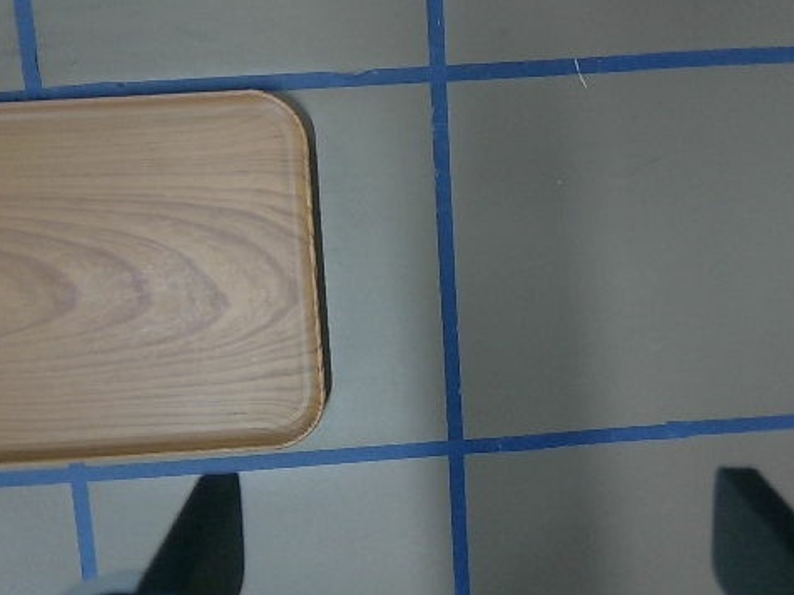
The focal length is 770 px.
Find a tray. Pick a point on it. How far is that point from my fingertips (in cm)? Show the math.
Where the fingertips would meet: at (472, 489), depth ≈ 16.0 cm
Tray: at (97, 271), depth ≈ 48.0 cm
Forward = object depth − fingertip depth = 48.0 − 16.0 = 32.0 cm
Right of the fingertips ≈ -20.7 cm
Down from the fingertips ≈ -2.0 cm
Straight-line distance = √(forward² + right² + down²) = √(32.0² + (-20.7)² + (-2.0)²) = 38.2 cm
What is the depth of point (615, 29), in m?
0.478
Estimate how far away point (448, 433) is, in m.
0.506
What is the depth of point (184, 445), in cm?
49.7
